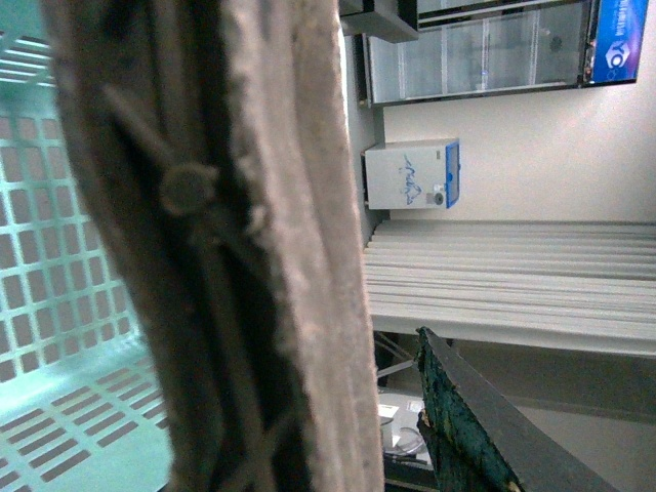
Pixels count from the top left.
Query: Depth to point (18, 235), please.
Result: 26.9cm
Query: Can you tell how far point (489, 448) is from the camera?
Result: 6.6cm
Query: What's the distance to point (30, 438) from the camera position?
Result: 26.3cm
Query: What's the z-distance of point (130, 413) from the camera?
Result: 28.7cm
